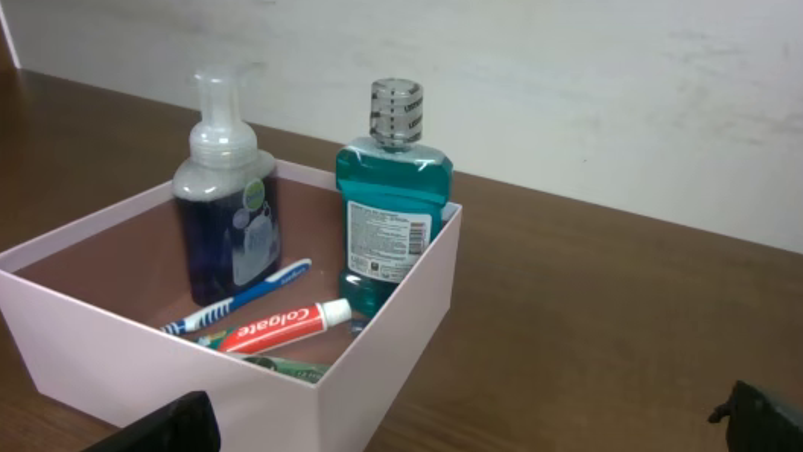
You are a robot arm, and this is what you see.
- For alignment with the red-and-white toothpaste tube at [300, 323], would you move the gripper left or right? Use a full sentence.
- To bring the tool in line with the red-and-white toothpaste tube at [300, 323], nudge it left.
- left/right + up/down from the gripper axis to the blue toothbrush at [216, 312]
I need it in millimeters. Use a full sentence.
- To center the blue toothbrush at [216, 312] on the tool axis, the gripper moves 172 mm left and 126 mm down.
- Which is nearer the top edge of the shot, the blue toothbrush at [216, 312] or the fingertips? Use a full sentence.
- The blue toothbrush at [216, 312] is closer to the top edge than the fingertips.
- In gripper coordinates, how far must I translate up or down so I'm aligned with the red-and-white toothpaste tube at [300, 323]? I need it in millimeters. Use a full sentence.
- The up/down move of the end effector in its own frame that lines it up with the red-and-white toothpaste tube at [300, 323] is 125 mm down.
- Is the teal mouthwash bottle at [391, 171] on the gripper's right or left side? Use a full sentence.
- In this image, the teal mouthwash bottle at [391, 171] sits on the gripper's left.
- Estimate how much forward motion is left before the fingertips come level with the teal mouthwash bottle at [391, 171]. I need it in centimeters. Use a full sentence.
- Depth-wise, along the approach, the teal mouthwash bottle at [391, 171] lies in front of the fingers by 23.2 cm.
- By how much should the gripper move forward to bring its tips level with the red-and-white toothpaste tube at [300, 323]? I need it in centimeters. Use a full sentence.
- Moving straight along its axis, the tool tip reaches the level of the red-and-white toothpaste tube at [300, 323] after 21.4 cm.
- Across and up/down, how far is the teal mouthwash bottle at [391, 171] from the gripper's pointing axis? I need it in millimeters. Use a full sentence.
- The alignment correction needed for the teal mouthwash bottle at [391, 171] in the gripper frame is 41 mm left and 22 mm down.
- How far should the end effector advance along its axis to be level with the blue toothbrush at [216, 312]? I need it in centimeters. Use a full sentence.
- In the gripper's forward direction, the gap from the tips to the blue toothbrush at [216, 312] measures 22.7 cm.
